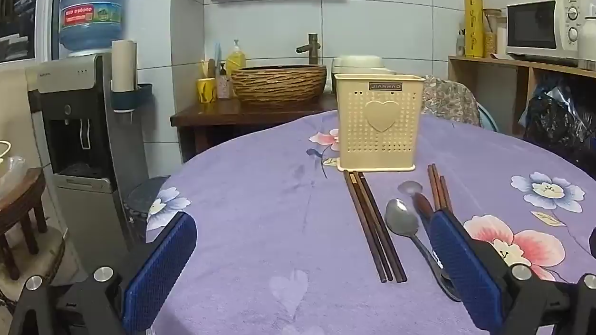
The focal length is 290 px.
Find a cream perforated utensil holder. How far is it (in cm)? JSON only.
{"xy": [379, 109], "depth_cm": 44.6}
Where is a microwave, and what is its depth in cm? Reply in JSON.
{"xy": [543, 25], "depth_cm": 80.1}
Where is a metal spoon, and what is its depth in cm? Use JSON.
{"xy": [402, 223], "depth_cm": 30.6}
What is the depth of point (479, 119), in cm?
104.8
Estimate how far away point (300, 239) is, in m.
0.30
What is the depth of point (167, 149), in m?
1.07
